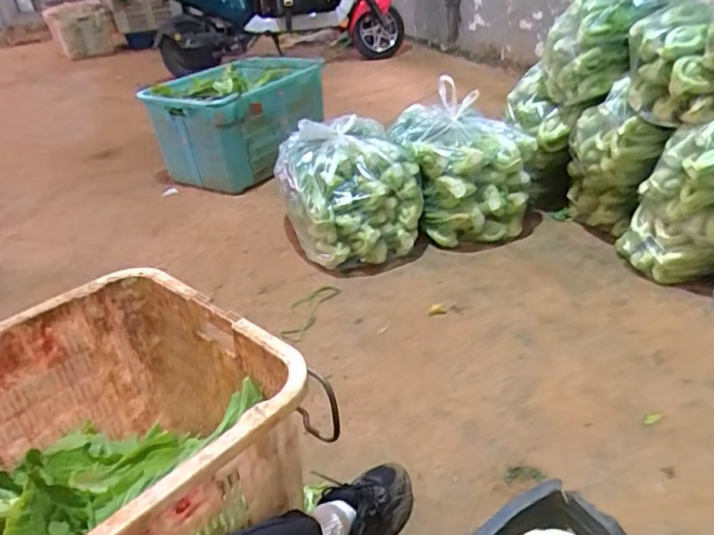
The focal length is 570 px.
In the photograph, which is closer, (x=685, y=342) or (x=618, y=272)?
(x=685, y=342)

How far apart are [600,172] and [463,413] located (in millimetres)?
815

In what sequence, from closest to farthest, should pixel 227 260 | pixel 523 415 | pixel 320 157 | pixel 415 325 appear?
pixel 523 415 < pixel 415 325 < pixel 320 157 < pixel 227 260

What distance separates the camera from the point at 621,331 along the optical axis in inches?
50.03

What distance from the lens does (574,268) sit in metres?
1.505

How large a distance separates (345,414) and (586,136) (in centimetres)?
99.4

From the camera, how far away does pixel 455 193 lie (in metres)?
1.562

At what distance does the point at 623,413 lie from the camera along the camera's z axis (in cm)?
106.8

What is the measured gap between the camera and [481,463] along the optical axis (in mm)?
1008

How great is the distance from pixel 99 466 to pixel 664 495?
86.1cm

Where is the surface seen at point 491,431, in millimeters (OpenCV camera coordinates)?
(250, 304, 1064)

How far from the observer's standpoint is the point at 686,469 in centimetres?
96.0

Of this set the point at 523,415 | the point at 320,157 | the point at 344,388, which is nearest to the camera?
the point at 523,415

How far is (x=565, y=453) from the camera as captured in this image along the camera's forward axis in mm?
1005

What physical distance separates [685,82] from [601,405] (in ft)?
2.423

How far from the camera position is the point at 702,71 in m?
1.228

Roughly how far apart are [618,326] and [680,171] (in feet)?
1.238

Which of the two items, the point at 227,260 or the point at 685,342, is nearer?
the point at 685,342

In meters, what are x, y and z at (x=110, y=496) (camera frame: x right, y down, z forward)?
(-0.323, 0.300, 0.752)

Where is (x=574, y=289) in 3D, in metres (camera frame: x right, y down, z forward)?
(0.545, 0.055, 1.433)

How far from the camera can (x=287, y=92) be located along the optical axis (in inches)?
85.54

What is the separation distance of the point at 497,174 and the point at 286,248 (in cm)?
65.6

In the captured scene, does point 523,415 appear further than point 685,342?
No
